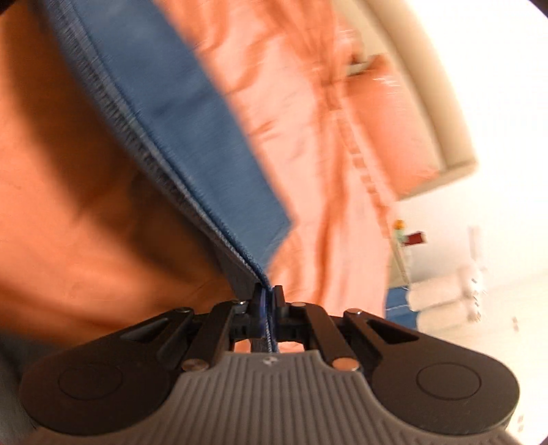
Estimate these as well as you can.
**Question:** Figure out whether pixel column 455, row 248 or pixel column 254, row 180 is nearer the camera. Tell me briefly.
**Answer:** Pixel column 254, row 180, by the look of it.

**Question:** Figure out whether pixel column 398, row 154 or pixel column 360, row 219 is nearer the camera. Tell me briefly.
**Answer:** Pixel column 360, row 219, by the look of it.

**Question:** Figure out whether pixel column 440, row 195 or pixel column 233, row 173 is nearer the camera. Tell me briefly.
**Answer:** Pixel column 233, row 173, by the look of it.

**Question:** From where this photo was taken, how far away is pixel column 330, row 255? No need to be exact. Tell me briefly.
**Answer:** Around 48 cm.

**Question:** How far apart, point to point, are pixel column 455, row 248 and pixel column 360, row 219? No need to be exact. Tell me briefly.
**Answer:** They're about 136 cm apart.

